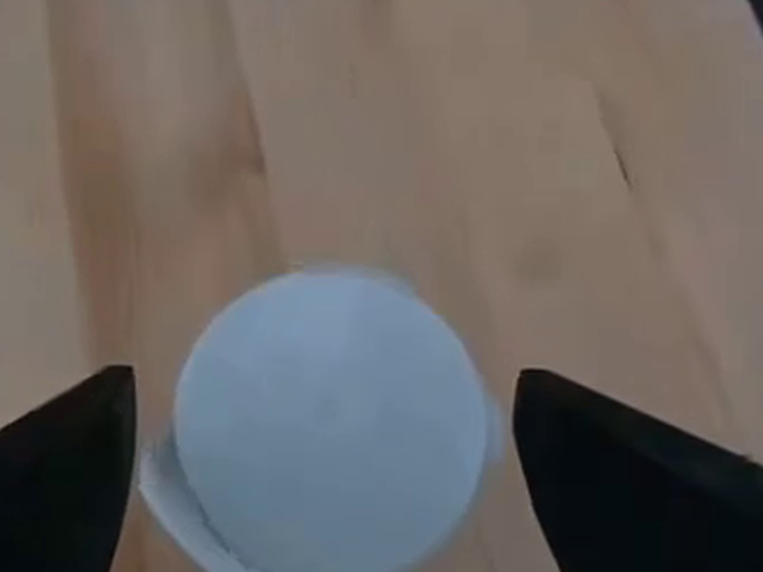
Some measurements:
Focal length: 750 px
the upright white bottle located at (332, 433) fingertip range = 22 mm
